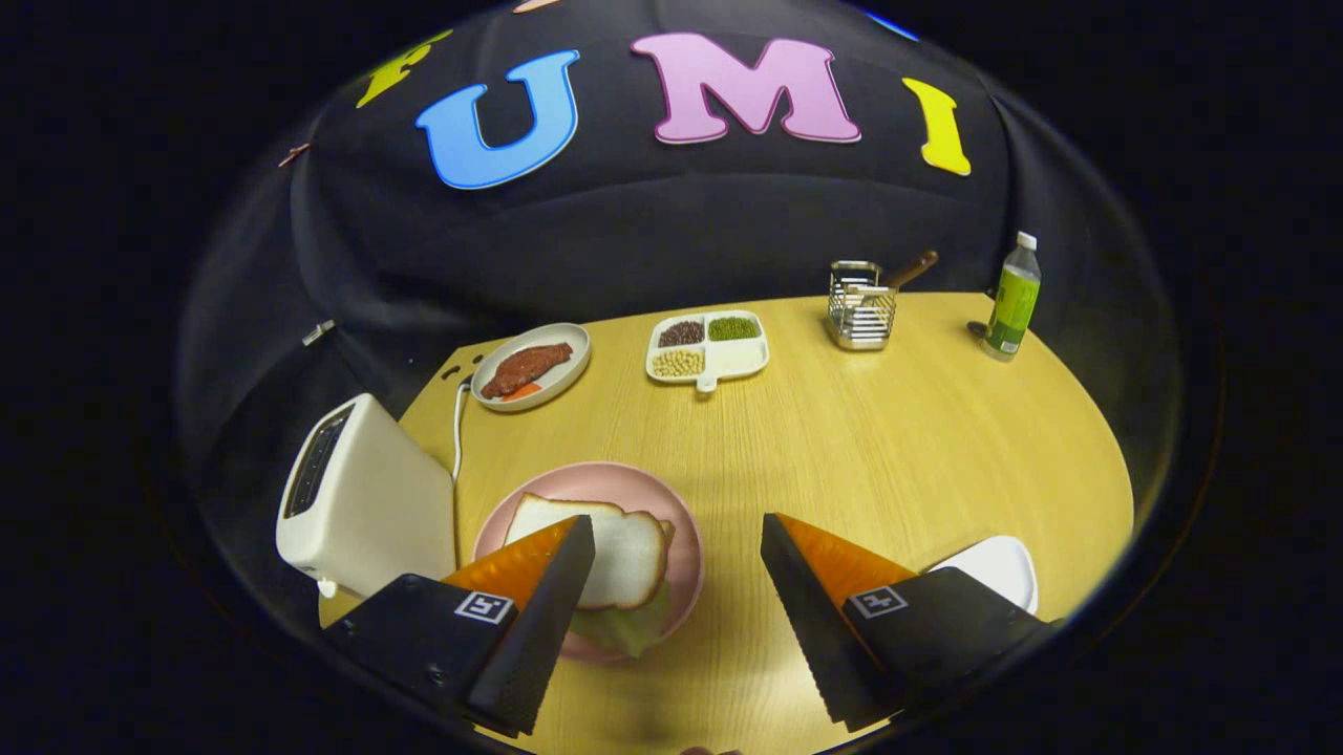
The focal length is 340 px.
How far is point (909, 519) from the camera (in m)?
0.21
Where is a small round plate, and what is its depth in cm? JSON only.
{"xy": [561, 331], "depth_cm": 55.1}
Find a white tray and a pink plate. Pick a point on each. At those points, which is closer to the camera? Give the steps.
White tray: at (734, 358), depth ≈ 41.1 cm
Pink plate: at (594, 480), depth ≈ 29.2 cm
Comparison: 29.2 < 41.1
Closer to the camera: pink plate
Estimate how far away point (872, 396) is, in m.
0.33
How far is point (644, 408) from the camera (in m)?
0.39
